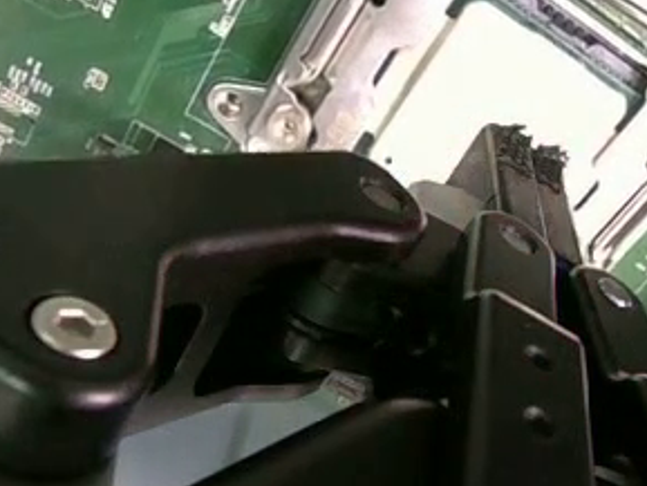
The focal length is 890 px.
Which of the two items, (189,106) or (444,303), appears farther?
(189,106)

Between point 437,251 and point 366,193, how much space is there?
15 millimetres

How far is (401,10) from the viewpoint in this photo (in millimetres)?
173

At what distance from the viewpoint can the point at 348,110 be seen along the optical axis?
0.609 ft

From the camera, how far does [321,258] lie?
111mm

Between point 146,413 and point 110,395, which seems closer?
point 110,395

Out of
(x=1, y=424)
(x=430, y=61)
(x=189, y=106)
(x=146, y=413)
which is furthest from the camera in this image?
(x=189, y=106)

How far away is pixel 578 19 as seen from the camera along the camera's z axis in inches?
6.77

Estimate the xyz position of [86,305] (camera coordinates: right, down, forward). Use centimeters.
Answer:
(-2.0, 0.6, 8.0)

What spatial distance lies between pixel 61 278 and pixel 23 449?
16 mm

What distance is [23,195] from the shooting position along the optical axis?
9.0 centimetres

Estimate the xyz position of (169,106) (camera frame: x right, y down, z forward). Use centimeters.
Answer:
(-3.2, -2.9, 20.0)

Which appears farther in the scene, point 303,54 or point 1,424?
point 303,54

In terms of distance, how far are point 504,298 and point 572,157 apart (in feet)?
0.28

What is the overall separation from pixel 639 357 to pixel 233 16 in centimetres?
11.1

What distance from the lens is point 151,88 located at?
198 millimetres

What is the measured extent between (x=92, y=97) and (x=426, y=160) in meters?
0.07

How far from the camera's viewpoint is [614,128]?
17.9cm

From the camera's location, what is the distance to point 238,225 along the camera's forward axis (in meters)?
0.10

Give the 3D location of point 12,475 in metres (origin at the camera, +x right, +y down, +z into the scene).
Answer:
(-0.026, 0.020, 0.077)

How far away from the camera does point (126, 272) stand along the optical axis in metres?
0.09

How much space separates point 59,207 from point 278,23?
0.10 metres

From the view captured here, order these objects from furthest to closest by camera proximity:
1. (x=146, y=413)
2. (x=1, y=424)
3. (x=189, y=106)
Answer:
(x=189, y=106) > (x=146, y=413) > (x=1, y=424)
